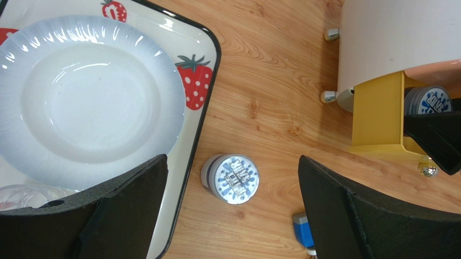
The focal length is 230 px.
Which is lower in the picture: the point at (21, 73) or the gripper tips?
The gripper tips
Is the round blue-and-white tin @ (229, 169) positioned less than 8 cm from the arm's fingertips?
No
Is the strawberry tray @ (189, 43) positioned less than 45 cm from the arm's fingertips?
Yes
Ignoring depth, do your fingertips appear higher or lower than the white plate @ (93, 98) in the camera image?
Lower
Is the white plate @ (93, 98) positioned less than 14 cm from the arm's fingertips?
No
